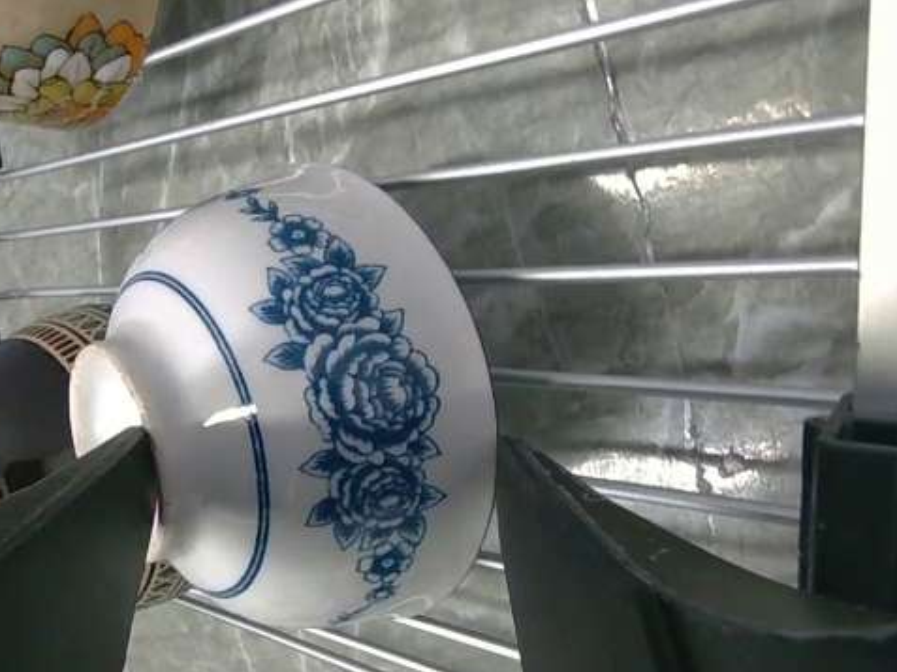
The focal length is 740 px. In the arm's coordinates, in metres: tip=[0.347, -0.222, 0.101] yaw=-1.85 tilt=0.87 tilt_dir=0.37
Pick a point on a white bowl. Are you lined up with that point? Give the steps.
White bowl: pixel (292, 347)
Going straight down, the gripper lands at: (329, 449)
Error right in the picture ~ 0.001 m
Error up in the picture ~ 0.023 m
Picture right, in the arm's axes = (cos(yaw), sin(yaw)) = (cos(-1.85), sin(-1.85)) = (-0.276, -0.961)
Picture up, in the arm's axes = (-sin(yaw), cos(yaw)) = (0.961, -0.276)
Move = error right * picture right + error up * picture up = 0.001 * (-0.276, -0.961) + 0.023 * (0.961, -0.276) = (0.022, -0.007) m
Goal = tip + move = (0.347, -0.222) + (0.022, -0.007) = (0.369, -0.229) m
Distance to move = sqrt(0.022**2 + (-0.007)**2) = 0.023 m
Lined up (within 0.02 m)? 0.023 >= 0.02, so no
